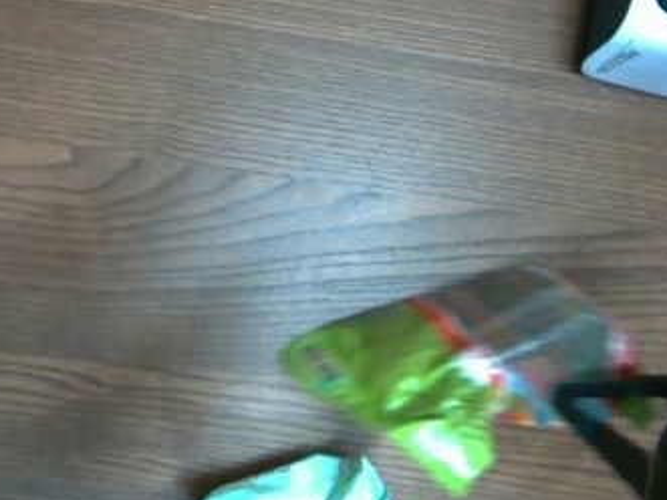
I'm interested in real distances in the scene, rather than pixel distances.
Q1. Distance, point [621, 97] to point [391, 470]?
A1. 28.7 cm

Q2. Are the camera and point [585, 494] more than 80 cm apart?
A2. Nope

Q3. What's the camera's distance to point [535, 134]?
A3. 43.3 cm

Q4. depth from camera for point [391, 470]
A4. 40.8 cm

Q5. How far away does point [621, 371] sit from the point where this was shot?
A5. 35.3 cm

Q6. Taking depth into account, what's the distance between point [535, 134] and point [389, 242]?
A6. 12.2 cm

